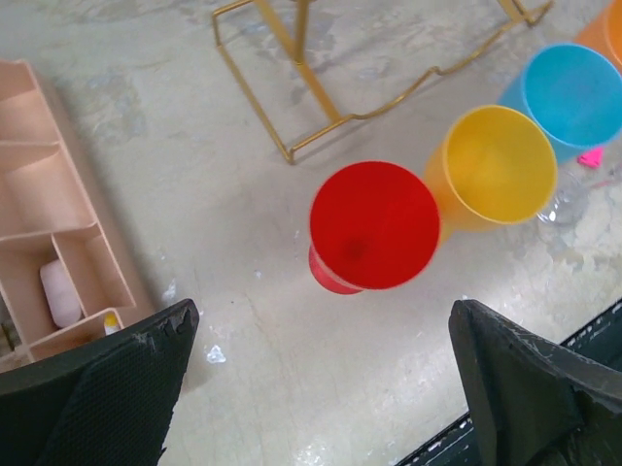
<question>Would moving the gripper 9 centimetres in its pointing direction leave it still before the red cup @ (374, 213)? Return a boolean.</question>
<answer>true</answer>
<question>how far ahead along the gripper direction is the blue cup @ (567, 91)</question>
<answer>Around 23.9 centimetres to go.</answer>
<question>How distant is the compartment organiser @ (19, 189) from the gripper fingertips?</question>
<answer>roughly 36.3 centimetres</answer>
